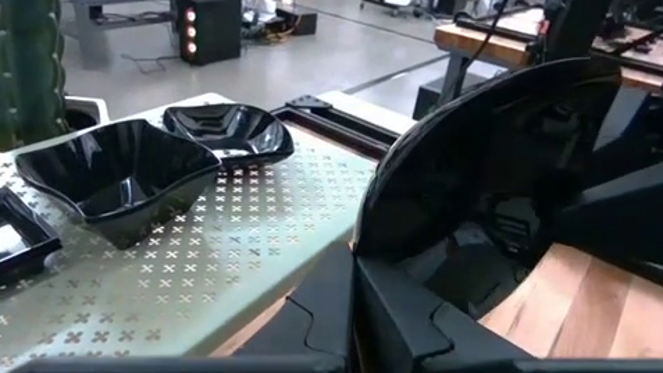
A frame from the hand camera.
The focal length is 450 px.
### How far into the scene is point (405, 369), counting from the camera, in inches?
2.6

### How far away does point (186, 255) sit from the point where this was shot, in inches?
9.6

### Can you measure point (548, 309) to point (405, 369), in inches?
18.1

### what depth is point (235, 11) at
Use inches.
136.1

